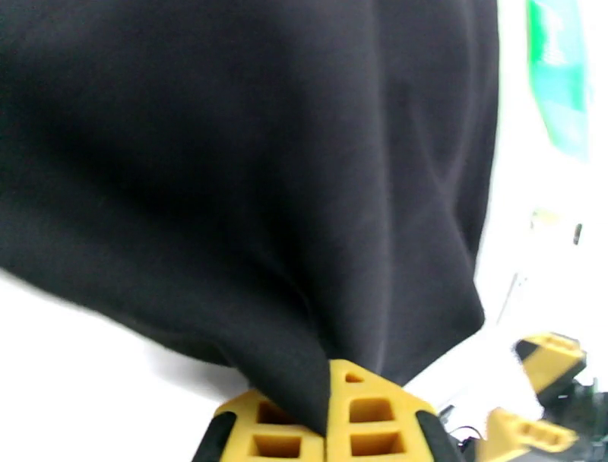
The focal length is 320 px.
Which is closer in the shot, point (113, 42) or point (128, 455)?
point (113, 42)

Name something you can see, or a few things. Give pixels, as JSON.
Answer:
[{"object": "black garment", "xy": [228, 152]}]

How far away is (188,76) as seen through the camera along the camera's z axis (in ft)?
0.304

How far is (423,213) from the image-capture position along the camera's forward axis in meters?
0.181

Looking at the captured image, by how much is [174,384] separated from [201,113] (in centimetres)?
12.2

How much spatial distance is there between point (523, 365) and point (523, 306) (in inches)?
19.79

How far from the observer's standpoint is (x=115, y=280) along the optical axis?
88mm

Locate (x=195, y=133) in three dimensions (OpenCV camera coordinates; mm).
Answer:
(-41, -30, 100)

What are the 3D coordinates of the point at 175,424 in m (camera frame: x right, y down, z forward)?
(-0.076, 0.108, 0.130)

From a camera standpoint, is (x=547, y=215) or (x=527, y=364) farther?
(x=547, y=215)

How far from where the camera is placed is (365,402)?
68 millimetres

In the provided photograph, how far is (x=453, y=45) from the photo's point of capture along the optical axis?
168mm

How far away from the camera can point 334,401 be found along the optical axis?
66 mm

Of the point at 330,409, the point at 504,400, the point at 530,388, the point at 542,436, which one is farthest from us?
the point at 504,400

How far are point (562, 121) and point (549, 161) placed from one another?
0.213 m

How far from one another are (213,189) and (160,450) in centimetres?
15.3

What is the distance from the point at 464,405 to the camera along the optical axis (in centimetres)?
55.4

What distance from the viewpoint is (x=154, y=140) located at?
0.310 ft
